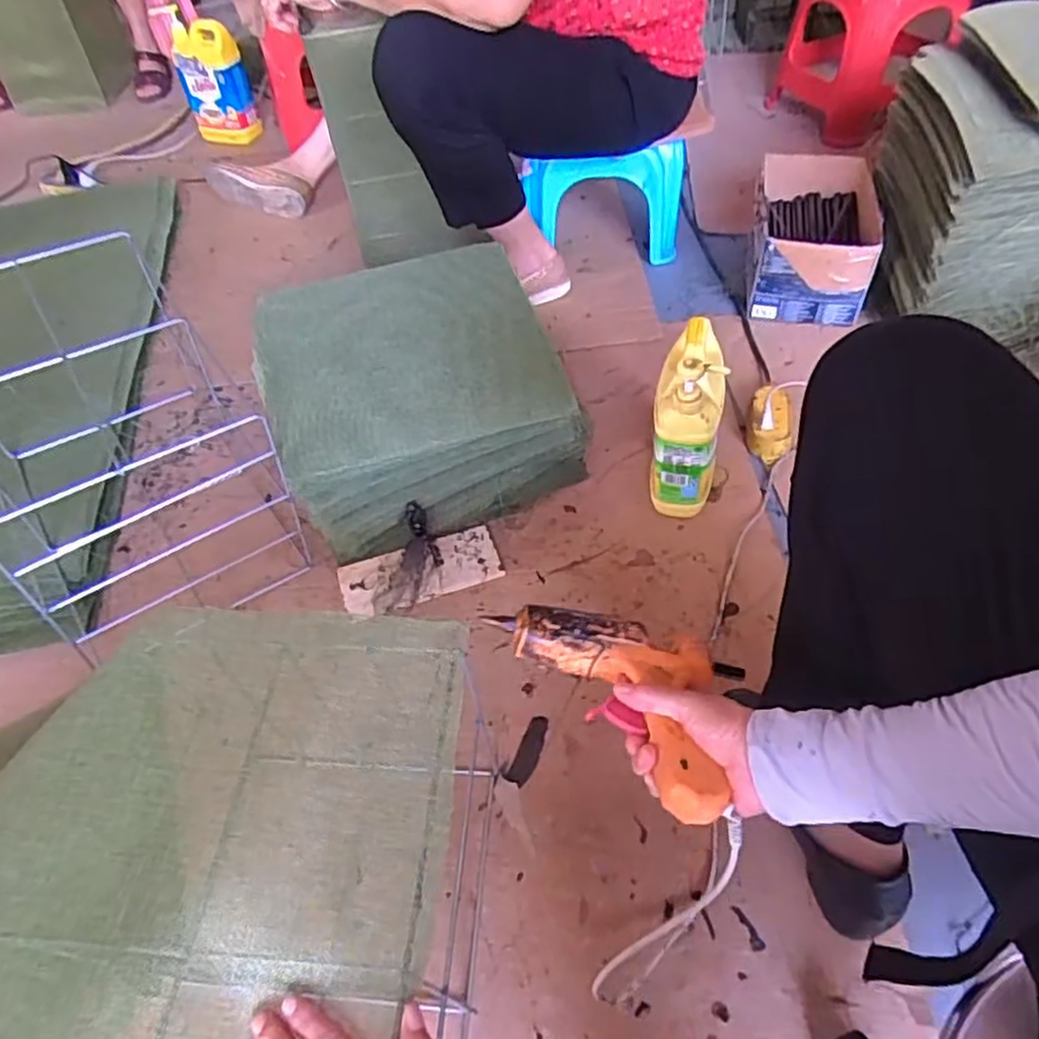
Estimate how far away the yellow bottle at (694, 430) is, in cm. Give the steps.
Edges: (702, 316), (672, 518)
Physical size ≈ 24.8 cm
Size in the image = √((702 - 672)² + (518 - 316)²) = 204 px
Focal length ≈ 710 px
Depth = focal length × physical size / size in the image = 710 × 24.8 / 204 = 86.3 cm
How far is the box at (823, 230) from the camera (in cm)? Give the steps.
Edges: (816, 154), (817, 326)
Physical size ≈ 28.4 cm
Size in the image = √((817 - 816)² + (326 - 154)²) = 172 px
Depth = focal length × physical size / size in the image = 710 × 28.4 / 172 = 117.2 cm
